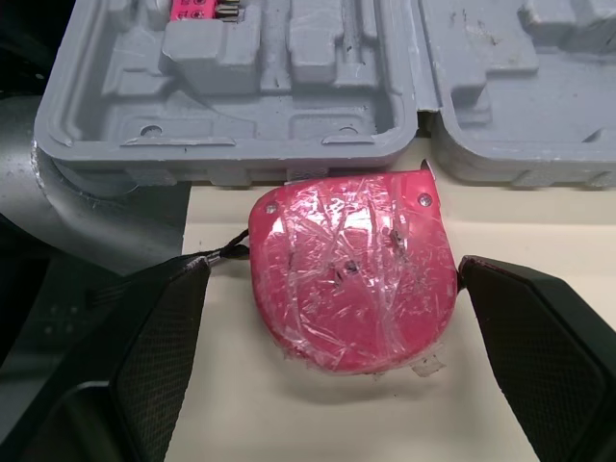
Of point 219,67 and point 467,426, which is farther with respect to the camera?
point 219,67

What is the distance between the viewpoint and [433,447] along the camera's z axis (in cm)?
9.9

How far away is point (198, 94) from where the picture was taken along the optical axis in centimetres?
13.5

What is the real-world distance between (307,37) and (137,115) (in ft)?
0.220

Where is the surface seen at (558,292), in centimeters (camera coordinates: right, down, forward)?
(4.7, 1.1, 6.9)

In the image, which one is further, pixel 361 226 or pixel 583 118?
pixel 583 118

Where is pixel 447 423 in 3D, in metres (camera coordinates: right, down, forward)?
(0.038, 0.051, 0.101)

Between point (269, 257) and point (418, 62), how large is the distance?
0.282 ft

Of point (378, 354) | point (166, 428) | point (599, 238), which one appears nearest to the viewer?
point (166, 428)

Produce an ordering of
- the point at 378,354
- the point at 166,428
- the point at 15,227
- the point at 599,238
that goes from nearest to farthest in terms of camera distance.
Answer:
the point at 166,428 → the point at 378,354 → the point at 599,238 → the point at 15,227

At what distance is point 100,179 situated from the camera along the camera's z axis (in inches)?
4.74

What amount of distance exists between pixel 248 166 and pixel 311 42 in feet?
0.181

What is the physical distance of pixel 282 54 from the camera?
140mm

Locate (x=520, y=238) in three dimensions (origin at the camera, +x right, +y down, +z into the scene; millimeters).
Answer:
(69, 1, 120)

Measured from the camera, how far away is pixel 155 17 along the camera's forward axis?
14.3 centimetres

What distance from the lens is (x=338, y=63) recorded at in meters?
0.134

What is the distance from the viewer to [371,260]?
0.330 feet

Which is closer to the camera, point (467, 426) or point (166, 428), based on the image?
point (166, 428)

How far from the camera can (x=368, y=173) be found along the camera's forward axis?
0.118 metres

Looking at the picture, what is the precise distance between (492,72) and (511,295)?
10.0cm

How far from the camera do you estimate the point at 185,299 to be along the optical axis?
0.282 ft

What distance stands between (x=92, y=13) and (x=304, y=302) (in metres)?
0.133

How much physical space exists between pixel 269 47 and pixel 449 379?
0.130 metres
